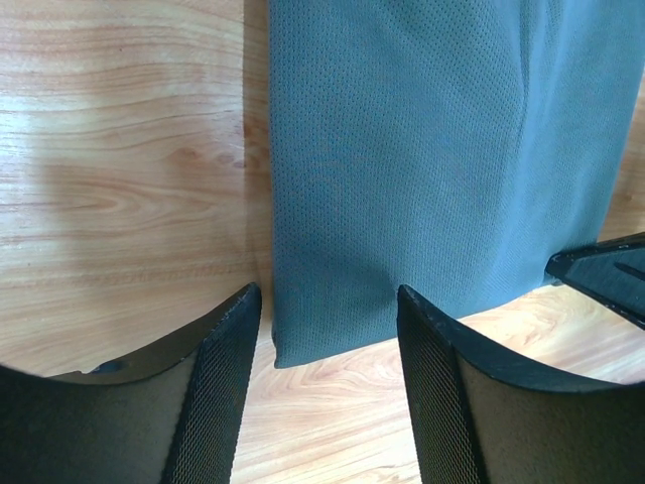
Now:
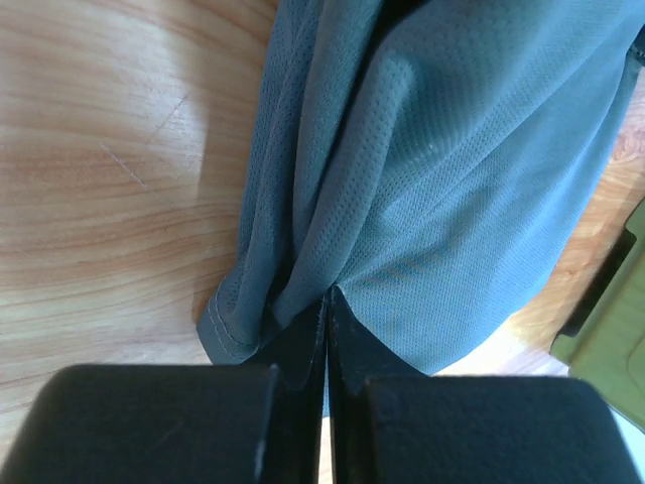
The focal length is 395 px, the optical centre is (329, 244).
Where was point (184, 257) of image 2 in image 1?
[147, 88]
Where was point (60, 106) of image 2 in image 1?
out of view
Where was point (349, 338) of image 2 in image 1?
on the gripper
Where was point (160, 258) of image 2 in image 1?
[120, 84]
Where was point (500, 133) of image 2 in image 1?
out of view
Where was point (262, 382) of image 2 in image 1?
on the gripper
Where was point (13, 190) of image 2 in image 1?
out of view
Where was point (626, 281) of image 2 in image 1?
out of view
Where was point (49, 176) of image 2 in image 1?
out of view
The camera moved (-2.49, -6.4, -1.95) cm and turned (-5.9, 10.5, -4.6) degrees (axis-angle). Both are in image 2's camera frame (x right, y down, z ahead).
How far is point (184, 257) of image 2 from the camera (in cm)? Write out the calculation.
Same point in image 1: (147, 88)
Lens distortion: small
With the camera's turn undone = (147, 88) rotated by (5.9, -10.5, 4.6) degrees = (55, -2)
Disparity in y = -2 - 257 = -259 px
Pixels from centre = -2 - 244 = -246 px
Depth = (focal length * move down - pixels from centre * move ahead) / disparity = (395 * (-6.4) - (-246) * (-1.95)) / (-259) = (-2528 - 479.7) / (-259) = -3007.7 / (-259) = 11.6 cm
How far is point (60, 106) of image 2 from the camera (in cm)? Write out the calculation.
Same point in image 1: out of view, so can't triangulate
Depth by eye ≈ 8.1 cm
